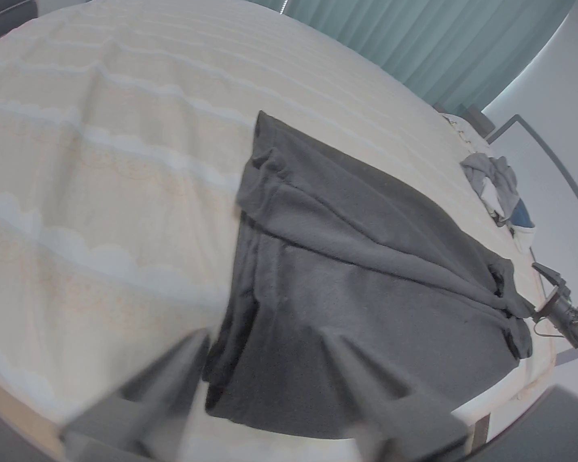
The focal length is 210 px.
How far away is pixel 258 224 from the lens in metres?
0.134

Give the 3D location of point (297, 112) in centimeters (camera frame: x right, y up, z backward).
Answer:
(1.2, 13.4, -21.9)

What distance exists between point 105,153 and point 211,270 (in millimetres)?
104

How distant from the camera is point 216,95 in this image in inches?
6.81

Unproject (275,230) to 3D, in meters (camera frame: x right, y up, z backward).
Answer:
(-0.009, 0.000, -0.135)

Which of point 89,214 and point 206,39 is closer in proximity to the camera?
point 89,214

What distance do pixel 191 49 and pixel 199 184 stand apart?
0.771ft

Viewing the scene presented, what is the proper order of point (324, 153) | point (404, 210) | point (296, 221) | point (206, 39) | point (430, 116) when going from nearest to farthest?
point (296, 221)
point (324, 153)
point (404, 210)
point (206, 39)
point (430, 116)

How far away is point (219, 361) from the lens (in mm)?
90

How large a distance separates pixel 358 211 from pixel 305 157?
0.063m

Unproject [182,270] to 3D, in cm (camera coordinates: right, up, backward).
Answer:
(-5.2, -2.0, -9.5)

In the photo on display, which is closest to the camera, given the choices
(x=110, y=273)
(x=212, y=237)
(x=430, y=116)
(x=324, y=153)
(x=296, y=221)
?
(x=110, y=273)

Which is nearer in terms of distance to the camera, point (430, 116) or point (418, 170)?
point (418, 170)

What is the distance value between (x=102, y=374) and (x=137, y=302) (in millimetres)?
35

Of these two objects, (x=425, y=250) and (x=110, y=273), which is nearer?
(x=110, y=273)

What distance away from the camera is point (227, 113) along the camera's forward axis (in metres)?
0.167

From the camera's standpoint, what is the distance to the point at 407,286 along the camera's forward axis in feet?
0.573

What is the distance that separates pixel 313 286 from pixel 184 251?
0.081 meters

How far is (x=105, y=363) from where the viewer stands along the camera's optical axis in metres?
0.057

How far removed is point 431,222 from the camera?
0.745 feet

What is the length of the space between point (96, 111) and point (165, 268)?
0.450ft

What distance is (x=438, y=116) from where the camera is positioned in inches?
39.22

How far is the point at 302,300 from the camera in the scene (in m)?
0.124
